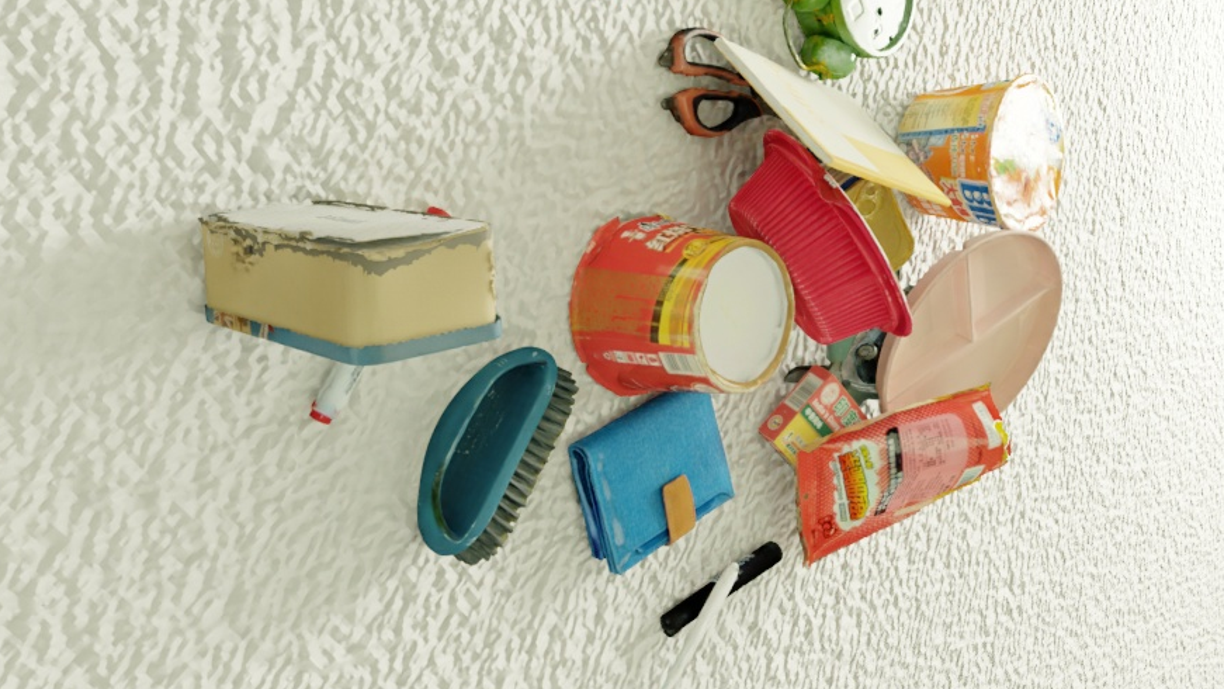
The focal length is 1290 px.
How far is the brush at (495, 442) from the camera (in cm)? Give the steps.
Opposite edges: (538, 348), (436, 554)
True size across the line of sight ≈ 14.5 cm
Size in pixels = √((538 − 436)² + (554 − 348)²) = 230 px
Distance = focal length × true size / size in pixels = 1290 × 14.5 / 230 = 81.3 cm
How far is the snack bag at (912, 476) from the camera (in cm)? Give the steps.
Opposite edges: (797, 509), (1000, 412)
True size across the line of sight ≈ 19.5 cm
Size in pixels = √((1000 − 797)² + (509 − 412)²) = 225 px
Distance = focal length × true size / size in pixels = 1290 × 19.5 / 225 = 111.8 cm
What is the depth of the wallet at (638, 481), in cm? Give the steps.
Opposite edges: (582, 517), (721, 437)
True size across the line of sight ≈ 11.9 cm
Size in pixels = √((721 − 582)² + (517 − 437)²) = 160 px
Distance = focal length × true size / size in pixels = 1290 × 11.9 / 160 = 95.9 cm
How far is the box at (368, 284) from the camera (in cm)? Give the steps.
Opposite edges: (204, 291), (495, 276)
True size across the line of sight ≈ 15.0 cm
Size in pixels = √((495 − 204)² + (291 − 276)²) = 291 px
Distance = focal length × true size / size in pixels = 1290 × 15.0 / 291 = 66.5 cm
